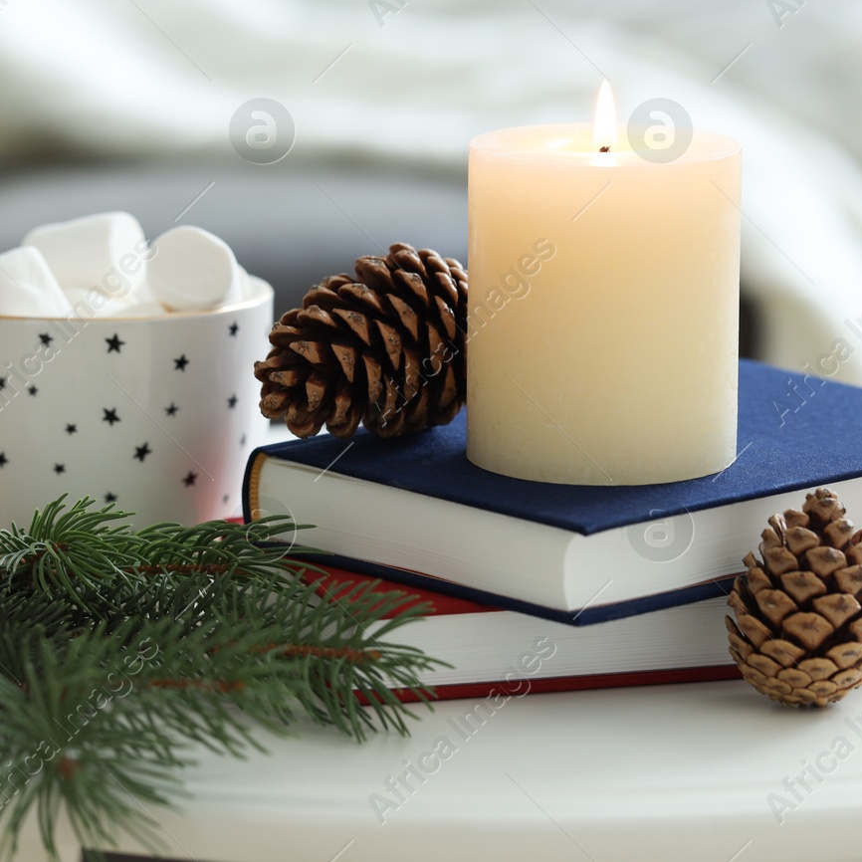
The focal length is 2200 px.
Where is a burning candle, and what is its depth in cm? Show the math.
Pixel: (604, 301)
Endpoints: (601, 482), (607, 87)
Apparent span = √((607 - 601)² + (482 - 87)²) = 395 px
True span ≈ 9.8 cm
Depth = focal length · true span / apparent span = 2200 · 9.8 / 395 = 54.6 cm
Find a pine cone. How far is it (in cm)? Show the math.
Pixel: (809, 606)
Endpoints: (795, 705), (825, 490)
Apparent span = √((825 - 795)² + (705 - 490)²) = 217 px
True span ≈ 5.1 cm
Depth = focal length · true span / apparent span = 2200 · 5.1 / 217 = 51.7 cm
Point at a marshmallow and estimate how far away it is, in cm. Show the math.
Pixel: (96, 254)
Endpoints: (29, 232), (145, 272)
Apparent span = √((145 - 29)² + (272 - 232)²) = 123 px
True span ≈ 3.8 cm
Depth = focal length · true span / apparent span = 2200 · 3.8 / 123 = 68.0 cm
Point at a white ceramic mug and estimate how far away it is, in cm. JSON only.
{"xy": [69, 413], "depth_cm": 61.4}
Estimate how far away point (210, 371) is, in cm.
62.8
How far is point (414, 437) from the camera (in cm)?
59.1
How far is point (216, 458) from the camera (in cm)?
63.7
